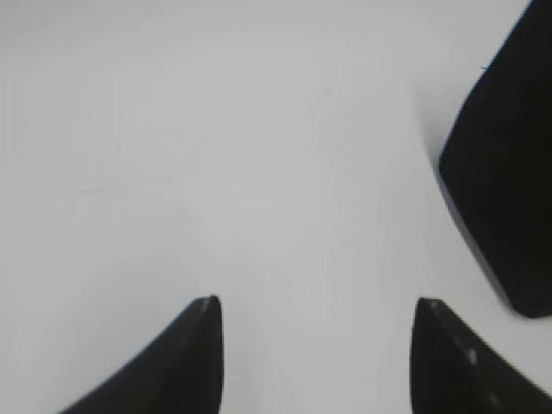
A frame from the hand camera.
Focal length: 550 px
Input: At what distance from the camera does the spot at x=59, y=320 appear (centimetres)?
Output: Close to 29.6 centimetres.
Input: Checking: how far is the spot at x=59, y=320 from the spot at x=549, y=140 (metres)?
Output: Looks like 0.262 metres.
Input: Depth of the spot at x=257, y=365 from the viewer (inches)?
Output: It's 11.0 inches away.
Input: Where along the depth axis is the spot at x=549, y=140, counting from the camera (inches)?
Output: Estimated at 10.0 inches.
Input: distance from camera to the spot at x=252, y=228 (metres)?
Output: 0.330 metres.
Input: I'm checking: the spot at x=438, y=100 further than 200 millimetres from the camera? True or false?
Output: True.
